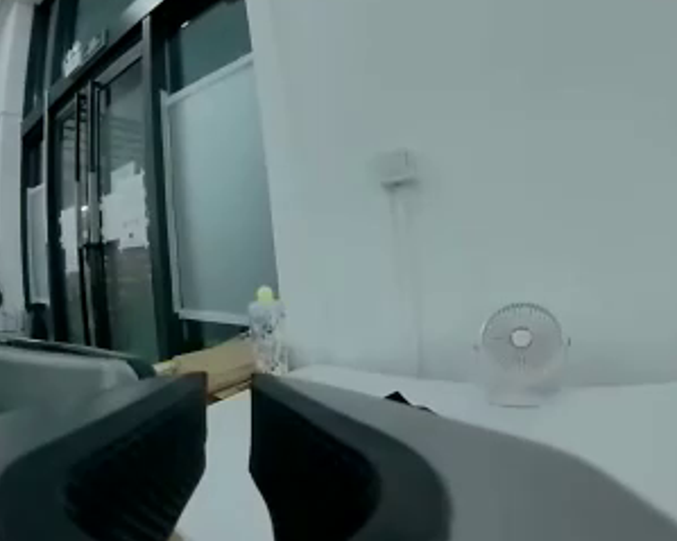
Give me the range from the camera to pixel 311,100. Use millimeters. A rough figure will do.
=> It's roughly 912 millimetres from the lens.
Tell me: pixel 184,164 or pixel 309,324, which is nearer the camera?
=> Closer: pixel 309,324
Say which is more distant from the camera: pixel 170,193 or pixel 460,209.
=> Pixel 170,193 is farther.
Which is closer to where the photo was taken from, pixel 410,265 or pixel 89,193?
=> pixel 410,265
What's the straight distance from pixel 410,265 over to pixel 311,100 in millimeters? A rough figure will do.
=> Looks like 531 millimetres.
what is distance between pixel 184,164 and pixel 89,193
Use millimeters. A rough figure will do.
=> Around 976 millimetres, point to point.
